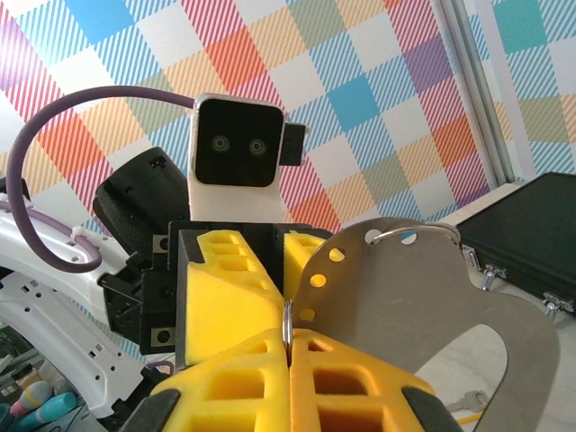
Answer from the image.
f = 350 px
**depth check: the point at (52, 374) vs the point at (160, 200), which is farther**
point at (52, 374)

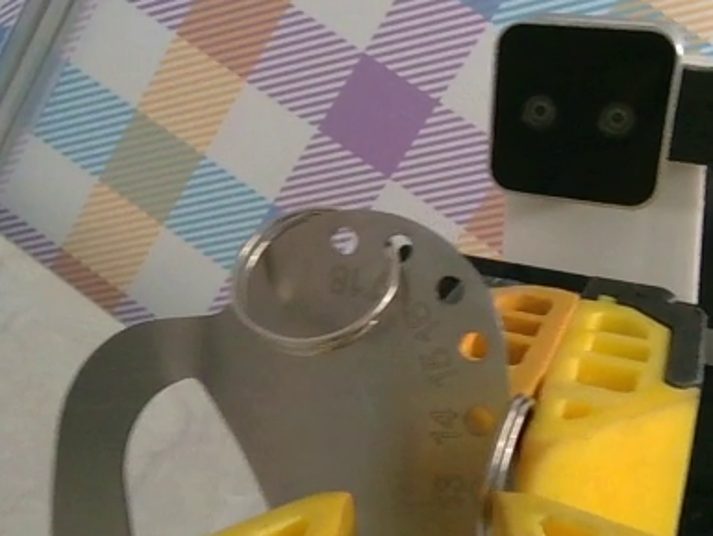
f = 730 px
**depth check: the point at (399, 523) vs the point at (639, 4), which is farther**
point at (639, 4)

